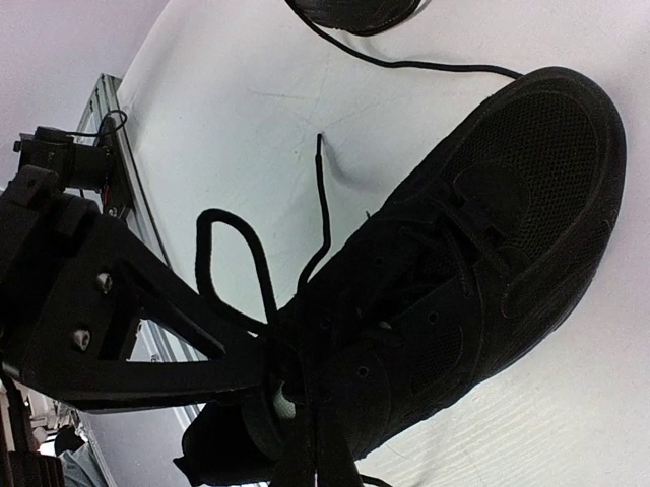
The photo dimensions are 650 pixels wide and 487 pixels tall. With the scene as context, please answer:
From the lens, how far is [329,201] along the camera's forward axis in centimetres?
23.9

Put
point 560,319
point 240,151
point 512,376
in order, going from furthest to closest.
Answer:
point 240,151 > point 512,376 > point 560,319

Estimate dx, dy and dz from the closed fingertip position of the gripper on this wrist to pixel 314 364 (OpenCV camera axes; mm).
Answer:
(-3, -9, 23)

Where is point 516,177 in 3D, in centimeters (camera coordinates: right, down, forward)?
(7.1, -2.4, 10.9)

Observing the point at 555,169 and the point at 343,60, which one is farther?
the point at 343,60

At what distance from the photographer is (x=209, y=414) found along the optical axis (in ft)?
0.530

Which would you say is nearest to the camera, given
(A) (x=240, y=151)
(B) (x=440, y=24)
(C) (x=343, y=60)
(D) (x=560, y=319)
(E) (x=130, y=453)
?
(D) (x=560, y=319)

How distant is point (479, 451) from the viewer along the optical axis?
171mm

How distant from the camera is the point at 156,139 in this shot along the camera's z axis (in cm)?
38.7

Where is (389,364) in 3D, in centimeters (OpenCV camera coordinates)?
(2.5, 4.2, 11.4)

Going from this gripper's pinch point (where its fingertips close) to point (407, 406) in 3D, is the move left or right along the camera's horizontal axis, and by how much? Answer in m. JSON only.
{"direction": "right", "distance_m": 0.033}

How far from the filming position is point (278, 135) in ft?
0.878

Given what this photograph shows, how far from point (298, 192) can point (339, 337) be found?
156mm

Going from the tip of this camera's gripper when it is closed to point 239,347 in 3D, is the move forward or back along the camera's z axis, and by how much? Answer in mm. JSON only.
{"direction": "forward", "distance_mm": 24}

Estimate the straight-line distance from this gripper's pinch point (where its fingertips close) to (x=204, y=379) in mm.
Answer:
42

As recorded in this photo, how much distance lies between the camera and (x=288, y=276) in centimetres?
25.9

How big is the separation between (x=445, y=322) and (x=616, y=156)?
0.097 m

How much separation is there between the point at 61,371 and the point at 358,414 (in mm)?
98

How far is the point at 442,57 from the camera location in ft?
0.628

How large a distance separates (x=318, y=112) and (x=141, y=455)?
0.514 meters

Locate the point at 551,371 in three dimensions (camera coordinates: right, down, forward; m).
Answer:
(0.128, 0.070, 0.153)

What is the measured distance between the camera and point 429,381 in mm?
122

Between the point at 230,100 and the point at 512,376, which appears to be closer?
the point at 512,376

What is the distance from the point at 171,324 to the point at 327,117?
17.8 cm

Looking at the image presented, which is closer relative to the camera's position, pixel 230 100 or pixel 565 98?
pixel 565 98

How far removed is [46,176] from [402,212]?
0.428 ft

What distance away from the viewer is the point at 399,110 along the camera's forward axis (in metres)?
0.209
